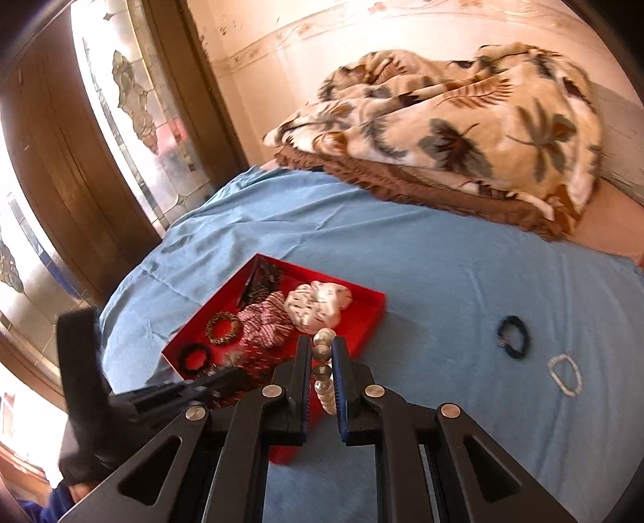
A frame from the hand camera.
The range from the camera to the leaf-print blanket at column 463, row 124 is 31.6cm.
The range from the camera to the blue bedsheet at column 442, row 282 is 33.0cm.
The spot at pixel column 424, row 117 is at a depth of 36.9cm.
